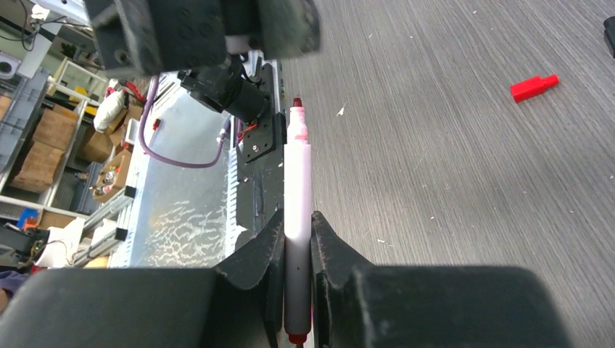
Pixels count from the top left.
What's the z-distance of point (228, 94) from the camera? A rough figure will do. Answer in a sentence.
The depth is 19 in.
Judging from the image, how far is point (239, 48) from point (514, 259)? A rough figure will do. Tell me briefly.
About 10 in.
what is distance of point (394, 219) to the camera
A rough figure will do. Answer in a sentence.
It's about 13 in away.
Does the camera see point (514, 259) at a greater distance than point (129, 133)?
no
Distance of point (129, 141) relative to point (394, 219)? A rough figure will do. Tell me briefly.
Estimated: 124 in.
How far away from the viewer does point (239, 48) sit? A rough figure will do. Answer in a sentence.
The camera is 7 in from point (239, 48).
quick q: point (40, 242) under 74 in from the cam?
yes
